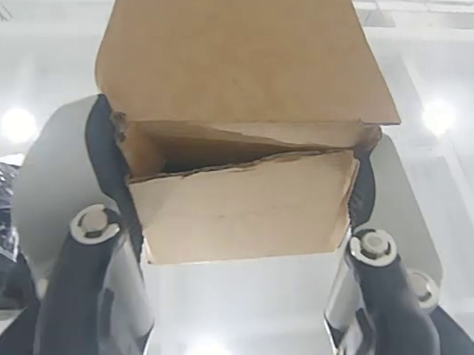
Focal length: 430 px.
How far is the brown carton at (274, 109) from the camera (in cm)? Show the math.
True size ≈ 7.2 cm
Endpoints: (116, 121), (393, 101)
Size in the image = √((393 - 116)² + (121 - 101)²) = 278 px
Depth = focal length × true size / size in the image = 430 × 7.2 / 278 = 11.1 cm
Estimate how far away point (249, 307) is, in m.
5.830
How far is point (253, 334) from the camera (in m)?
5.667
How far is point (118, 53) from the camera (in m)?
0.122
